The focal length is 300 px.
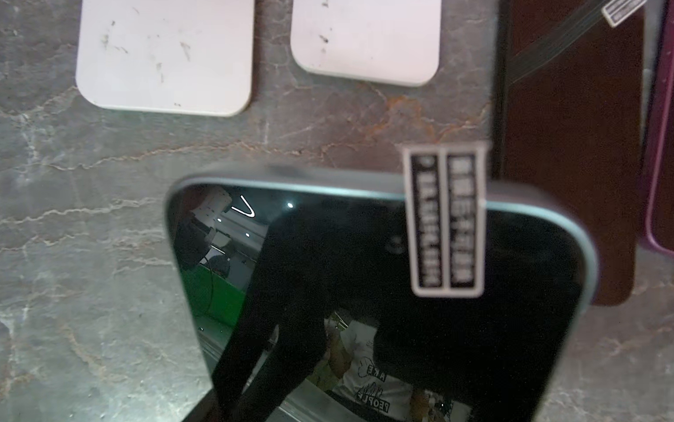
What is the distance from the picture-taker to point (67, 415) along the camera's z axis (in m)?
0.116

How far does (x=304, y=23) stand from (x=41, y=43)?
0.352 feet

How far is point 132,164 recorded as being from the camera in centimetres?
12.7

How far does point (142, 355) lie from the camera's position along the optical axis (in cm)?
12.0

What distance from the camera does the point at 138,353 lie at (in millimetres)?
120

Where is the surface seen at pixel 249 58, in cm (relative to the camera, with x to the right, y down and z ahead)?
(-3.7, -6.0, 12.9)

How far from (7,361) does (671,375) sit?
11.59 inches

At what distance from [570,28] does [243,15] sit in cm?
15.3

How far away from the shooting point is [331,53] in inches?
5.18

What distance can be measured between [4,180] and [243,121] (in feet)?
0.307

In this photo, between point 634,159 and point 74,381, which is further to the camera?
point 634,159

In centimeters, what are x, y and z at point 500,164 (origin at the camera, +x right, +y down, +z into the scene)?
(7.6, -2.0, 13.7)

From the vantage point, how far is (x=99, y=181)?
0.411 ft

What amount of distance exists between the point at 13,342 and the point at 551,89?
9.77 inches

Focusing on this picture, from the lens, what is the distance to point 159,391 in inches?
4.71

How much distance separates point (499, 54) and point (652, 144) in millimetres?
88

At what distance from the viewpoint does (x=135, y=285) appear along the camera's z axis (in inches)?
4.83

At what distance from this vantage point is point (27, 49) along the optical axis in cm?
12.7

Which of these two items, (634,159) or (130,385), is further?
(634,159)

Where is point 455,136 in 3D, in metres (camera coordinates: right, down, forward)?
(0.056, -0.033, 0.141)
